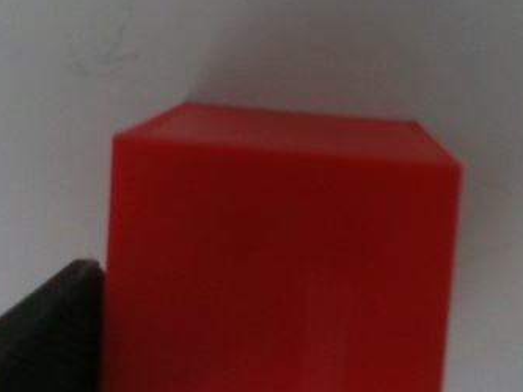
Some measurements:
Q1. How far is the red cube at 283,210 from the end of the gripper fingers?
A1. Around 1.1 inches, I'd say.

